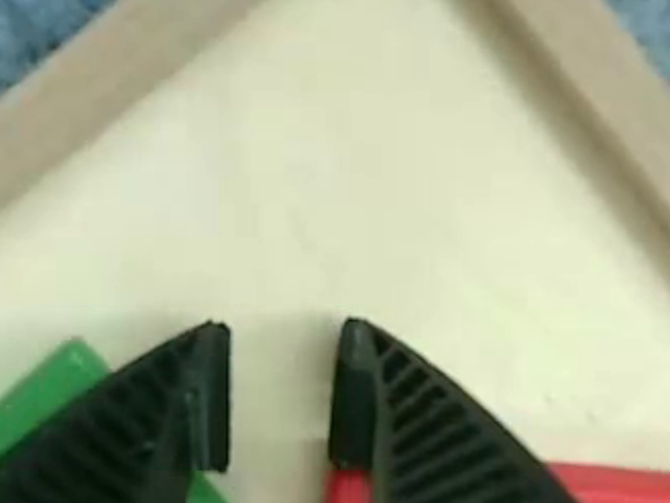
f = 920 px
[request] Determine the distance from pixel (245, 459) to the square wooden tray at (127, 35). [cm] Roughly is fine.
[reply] 6
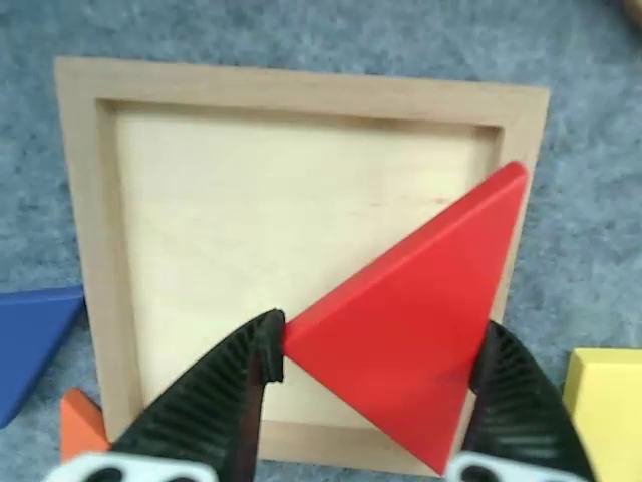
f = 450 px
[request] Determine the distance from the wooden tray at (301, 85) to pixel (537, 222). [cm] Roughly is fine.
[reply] 7
